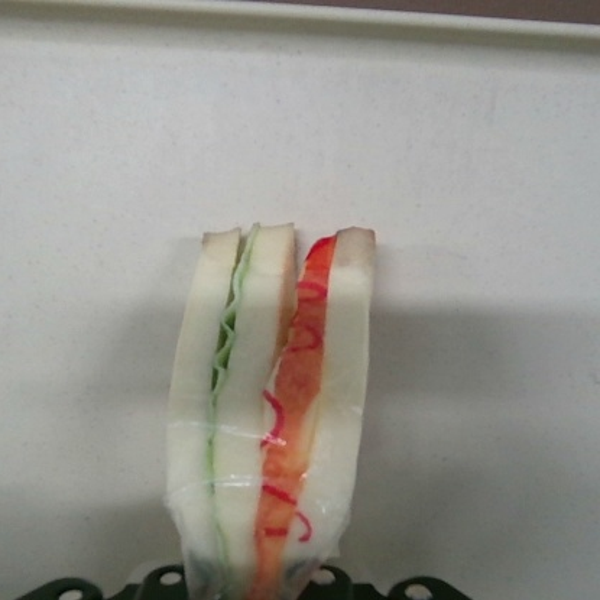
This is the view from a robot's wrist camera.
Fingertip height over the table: 1.2 inches
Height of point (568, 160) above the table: 0.0 inches
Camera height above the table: 7.0 inches
